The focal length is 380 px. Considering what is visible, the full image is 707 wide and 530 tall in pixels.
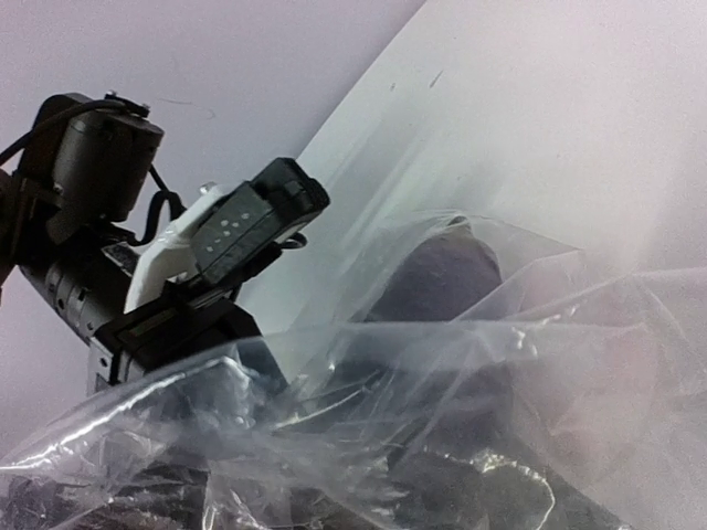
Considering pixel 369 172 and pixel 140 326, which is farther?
pixel 369 172

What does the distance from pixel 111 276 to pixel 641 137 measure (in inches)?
11.12

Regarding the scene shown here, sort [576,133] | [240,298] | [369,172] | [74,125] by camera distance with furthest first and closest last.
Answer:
1. [240,298]
2. [369,172]
3. [576,133]
4. [74,125]

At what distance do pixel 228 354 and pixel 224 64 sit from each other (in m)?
0.35

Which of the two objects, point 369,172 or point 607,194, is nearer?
point 607,194

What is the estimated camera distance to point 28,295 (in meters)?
0.35

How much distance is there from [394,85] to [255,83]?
0.527ft

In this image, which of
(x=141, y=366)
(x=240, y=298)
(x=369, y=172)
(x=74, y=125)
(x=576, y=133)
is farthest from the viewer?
(x=240, y=298)

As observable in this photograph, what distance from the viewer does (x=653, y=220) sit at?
0.435 feet

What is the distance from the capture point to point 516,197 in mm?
197

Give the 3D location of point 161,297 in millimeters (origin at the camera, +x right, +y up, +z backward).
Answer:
(-82, -14, -155)

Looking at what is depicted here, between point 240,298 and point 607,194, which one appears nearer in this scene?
point 607,194

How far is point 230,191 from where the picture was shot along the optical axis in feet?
0.43

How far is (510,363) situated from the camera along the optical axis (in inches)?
6.02

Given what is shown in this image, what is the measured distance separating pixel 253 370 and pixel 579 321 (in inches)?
5.63

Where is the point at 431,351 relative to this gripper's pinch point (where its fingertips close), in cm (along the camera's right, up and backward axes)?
(4.1, 1.1, -8.1)

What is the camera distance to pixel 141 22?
312 mm

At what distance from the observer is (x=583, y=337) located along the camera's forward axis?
13.7 cm

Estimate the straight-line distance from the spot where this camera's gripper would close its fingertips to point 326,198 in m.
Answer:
0.09

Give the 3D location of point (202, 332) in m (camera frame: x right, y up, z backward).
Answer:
(-0.062, -0.029, -0.154)

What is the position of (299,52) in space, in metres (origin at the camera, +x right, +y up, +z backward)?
(-0.055, 0.256, -0.405)

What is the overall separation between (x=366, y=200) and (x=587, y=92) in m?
0.18

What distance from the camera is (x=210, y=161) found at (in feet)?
1.33

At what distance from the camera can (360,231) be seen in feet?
0.93

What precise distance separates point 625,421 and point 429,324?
10.5 centimetres

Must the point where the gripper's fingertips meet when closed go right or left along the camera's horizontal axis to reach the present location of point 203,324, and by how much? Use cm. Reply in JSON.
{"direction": "left", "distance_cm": 6.2}
